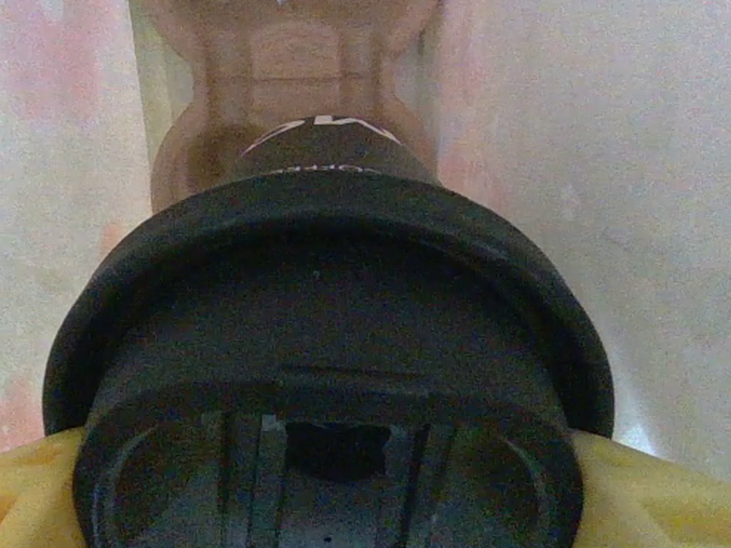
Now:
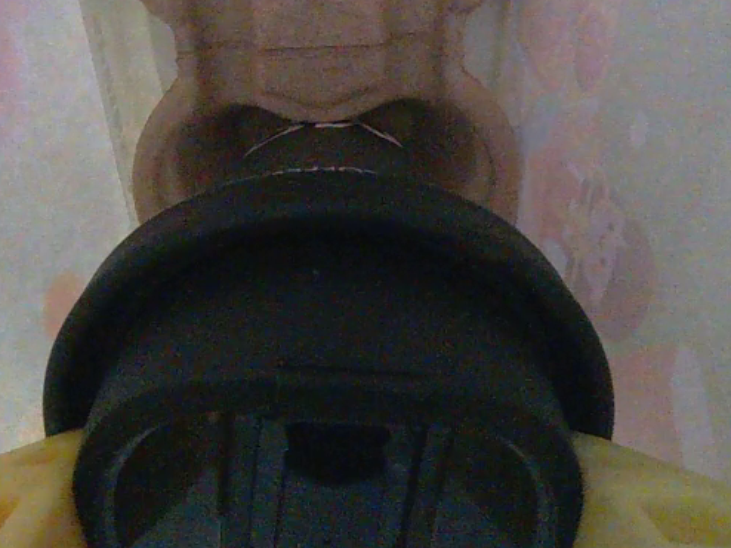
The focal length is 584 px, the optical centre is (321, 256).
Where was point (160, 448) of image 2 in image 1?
on the gripper
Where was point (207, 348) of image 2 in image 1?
on the gripper
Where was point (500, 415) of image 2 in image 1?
on the gripper
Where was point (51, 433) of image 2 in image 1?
on the gripper
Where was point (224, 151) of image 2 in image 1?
[220, 153]
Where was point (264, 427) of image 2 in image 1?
on the gripper
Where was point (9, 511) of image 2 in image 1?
on the gripper
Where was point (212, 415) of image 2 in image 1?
on the gripper
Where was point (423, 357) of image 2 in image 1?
on the gripper
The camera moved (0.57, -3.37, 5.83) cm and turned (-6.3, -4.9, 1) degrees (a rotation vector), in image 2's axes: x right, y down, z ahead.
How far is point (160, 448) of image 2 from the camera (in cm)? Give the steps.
Match in image 1: it moves with the camera, so can't triangulate
Depth by eye ≈ 7.0 cm
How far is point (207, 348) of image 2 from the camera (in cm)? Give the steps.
Match in image 1: it moves with the camera, so can't triangulate
Depth by eye ≈ 6.6 cm
